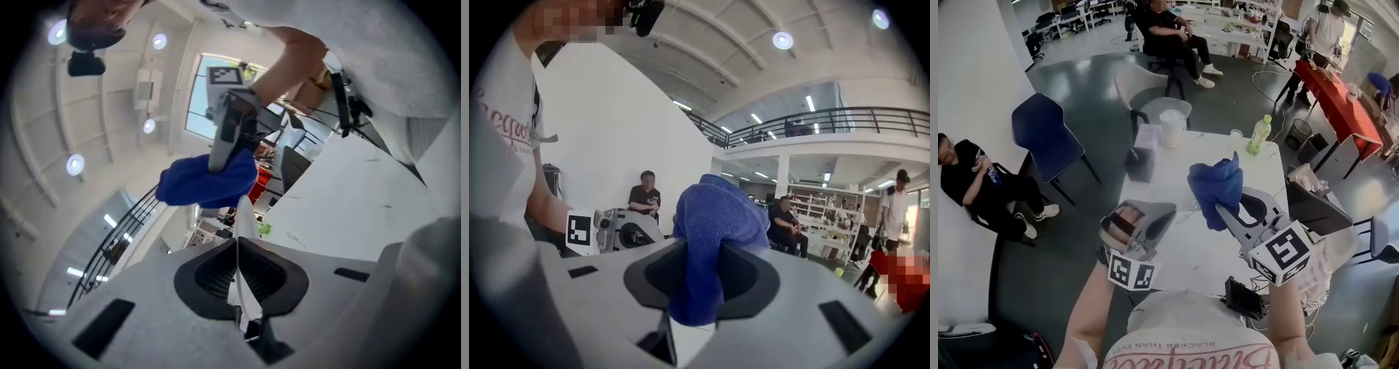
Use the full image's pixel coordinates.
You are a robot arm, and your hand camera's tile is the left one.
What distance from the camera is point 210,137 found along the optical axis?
16.599 feet

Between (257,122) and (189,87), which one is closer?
(257,122)

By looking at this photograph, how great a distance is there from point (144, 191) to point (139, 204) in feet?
1.929

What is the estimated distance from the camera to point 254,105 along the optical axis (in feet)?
0.484

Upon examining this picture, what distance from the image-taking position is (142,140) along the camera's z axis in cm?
417.1

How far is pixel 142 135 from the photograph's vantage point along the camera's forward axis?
4.013 meters

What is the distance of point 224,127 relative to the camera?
0.483ft

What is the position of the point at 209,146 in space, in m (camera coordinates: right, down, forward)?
(-1.201, -1.803, 5.020)

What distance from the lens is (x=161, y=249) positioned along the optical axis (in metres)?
3.244

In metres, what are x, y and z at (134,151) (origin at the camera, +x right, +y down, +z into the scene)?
(-4.760, -1.546, 4.014)

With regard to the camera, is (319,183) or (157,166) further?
(157,166)

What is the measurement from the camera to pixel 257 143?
21.3cm

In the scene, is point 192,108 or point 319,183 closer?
point 319,183

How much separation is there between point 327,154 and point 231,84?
47.1 centimetres

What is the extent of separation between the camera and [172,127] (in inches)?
171.23

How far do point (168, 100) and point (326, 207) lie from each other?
6075mm

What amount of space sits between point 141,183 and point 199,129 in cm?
358.3
